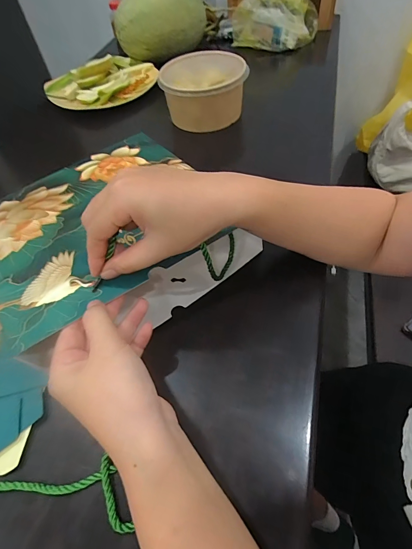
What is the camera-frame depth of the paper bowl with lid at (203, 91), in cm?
55.5
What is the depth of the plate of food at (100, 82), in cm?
66.6
